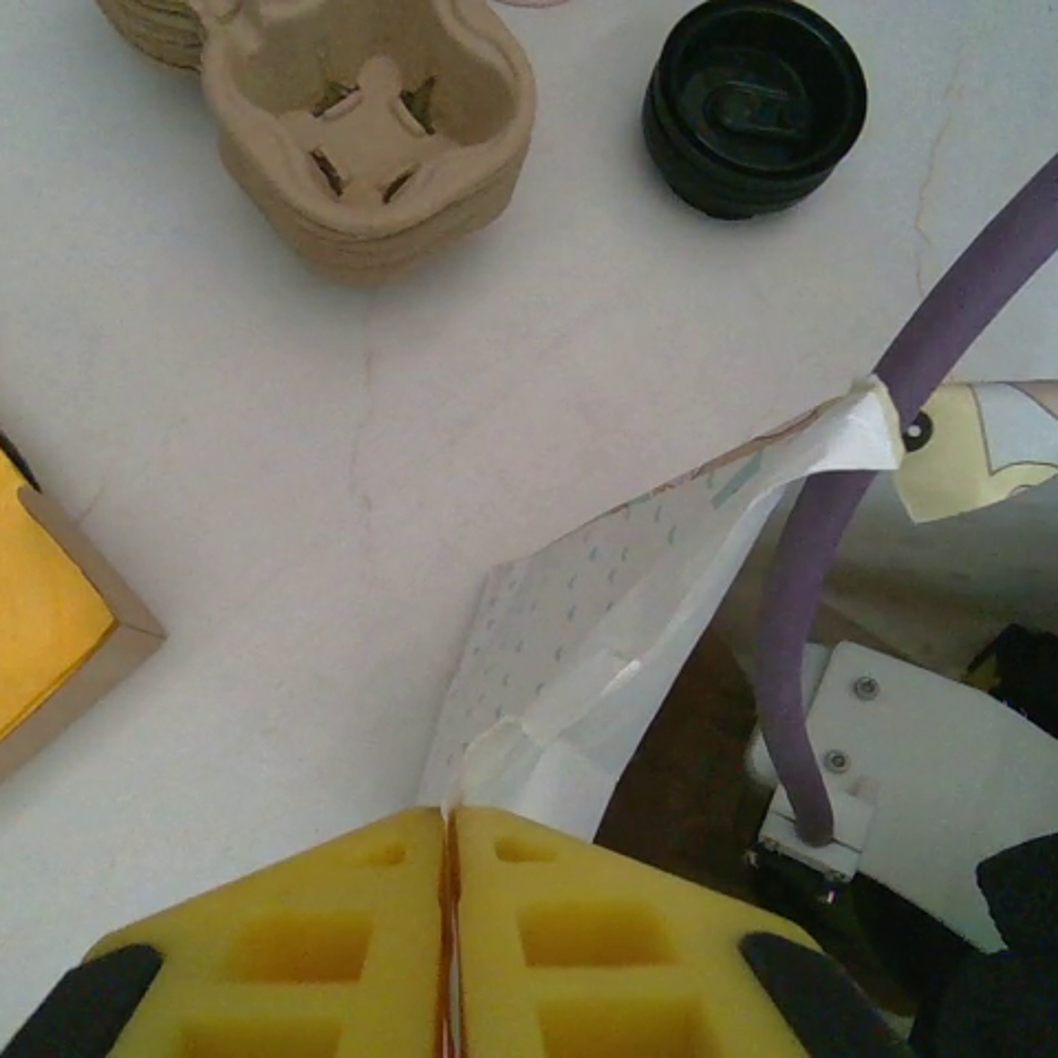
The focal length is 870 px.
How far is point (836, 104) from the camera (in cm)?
36.8
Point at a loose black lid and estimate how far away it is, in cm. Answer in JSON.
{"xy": [754, 100], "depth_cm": 38.0}
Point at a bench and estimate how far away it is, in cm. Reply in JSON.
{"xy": [281, 439], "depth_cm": 36.0}
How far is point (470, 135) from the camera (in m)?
0.34
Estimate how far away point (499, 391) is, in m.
0.37
